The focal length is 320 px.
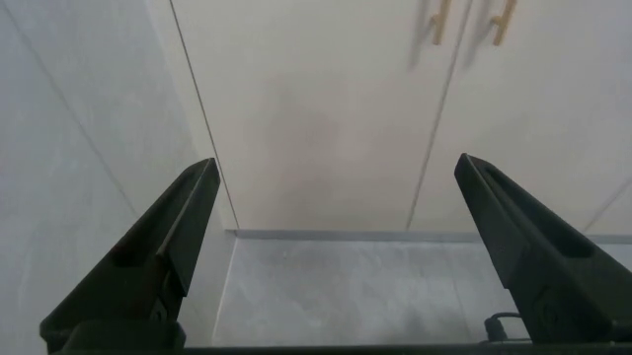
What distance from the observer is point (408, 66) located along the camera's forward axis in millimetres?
477

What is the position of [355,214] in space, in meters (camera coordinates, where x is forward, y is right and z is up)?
(0.708, 0.087, -0.072)

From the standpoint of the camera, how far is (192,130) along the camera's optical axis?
0.55 m

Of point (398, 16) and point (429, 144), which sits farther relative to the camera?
point (429, 144)

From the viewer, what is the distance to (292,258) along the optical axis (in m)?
0.81

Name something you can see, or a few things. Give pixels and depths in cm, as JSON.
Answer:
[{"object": "double cabinet doors", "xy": [326, 108], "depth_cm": 52.6}]

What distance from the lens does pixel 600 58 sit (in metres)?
0.47

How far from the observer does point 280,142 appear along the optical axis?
57.2 centimetres

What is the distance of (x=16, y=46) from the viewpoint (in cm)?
25.0

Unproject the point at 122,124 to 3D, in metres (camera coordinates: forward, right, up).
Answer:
(0.379, -0.234, 0.070)

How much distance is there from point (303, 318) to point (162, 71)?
568 mm

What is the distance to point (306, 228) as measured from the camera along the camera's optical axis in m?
0.73

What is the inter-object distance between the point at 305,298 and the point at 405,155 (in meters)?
0.40

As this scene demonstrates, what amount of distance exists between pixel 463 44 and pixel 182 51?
41.0cm

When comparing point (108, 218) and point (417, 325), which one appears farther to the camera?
point (417, 325)

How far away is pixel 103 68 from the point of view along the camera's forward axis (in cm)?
34.3

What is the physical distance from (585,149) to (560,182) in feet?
0.28

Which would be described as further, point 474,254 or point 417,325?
point 474,254
